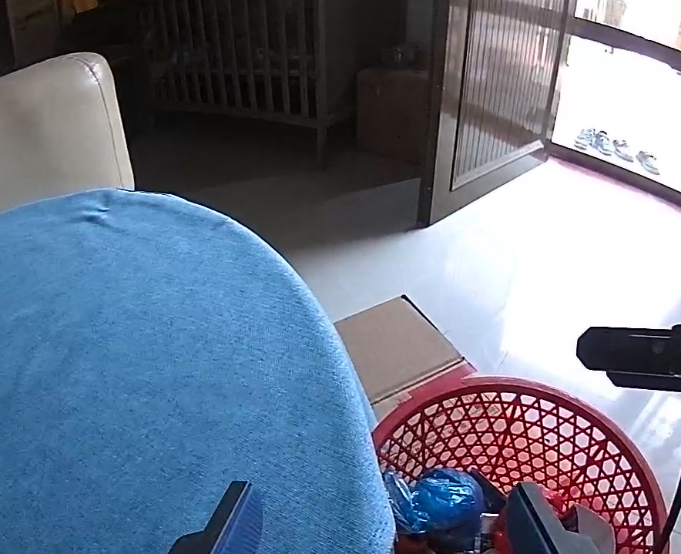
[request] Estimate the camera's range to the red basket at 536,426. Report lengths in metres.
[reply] 0.37
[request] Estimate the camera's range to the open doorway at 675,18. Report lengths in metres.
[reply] 1.54
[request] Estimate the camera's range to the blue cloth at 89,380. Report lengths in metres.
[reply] 0.32
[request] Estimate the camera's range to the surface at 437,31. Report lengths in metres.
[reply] 1.23
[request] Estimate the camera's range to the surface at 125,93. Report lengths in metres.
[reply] 2.42
